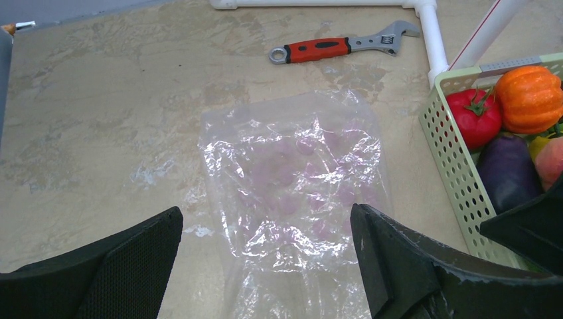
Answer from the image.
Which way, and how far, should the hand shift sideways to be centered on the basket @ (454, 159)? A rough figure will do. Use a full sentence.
Relative to the jaws, the side-to-side position of the basket is 9 in right.
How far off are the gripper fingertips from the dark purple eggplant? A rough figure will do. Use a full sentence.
The dark purple eggplant lies roughly 13 in from the fingertips.
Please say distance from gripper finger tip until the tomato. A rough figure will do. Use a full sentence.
The gap between the jaw tips and the tomato is about 13 in.
